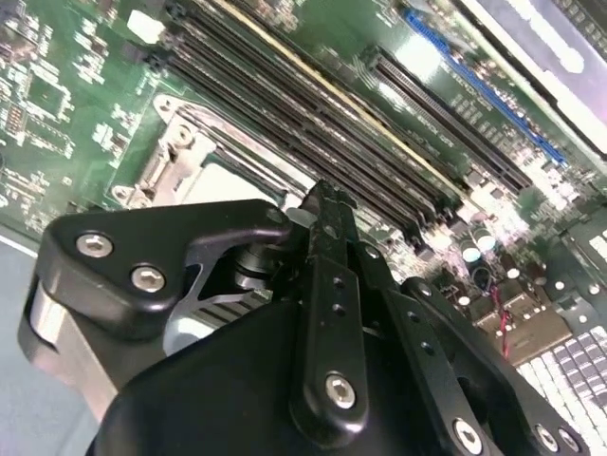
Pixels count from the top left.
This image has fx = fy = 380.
### Need depth of the socket seen at (x=175, y=142) from the camera. Give it in centimetres.
~16.6 cm.

### Tell me which of the point at (x=448, y=175) and the point at (x=82, y=313) sits nearer to the lens.
The point at (x=82, y=313).

### What's the camera depth reading for the point at (x=343, y=397)? Give it in centimetres.
~6.2 cm.

### what's the real distance the socket seen at (x=175, y=142) to the point at (x=50, y=413)
Give it in centimetres.
~13.4 cm.

### From where this photo was taken, how far away is the point at (x=528, y=408)? Give it in centimetres.
~8.1 cm.

### Depth of the point at (x=383, y=324) from the viewer? Give it in centimetres.
~9.2 cm.

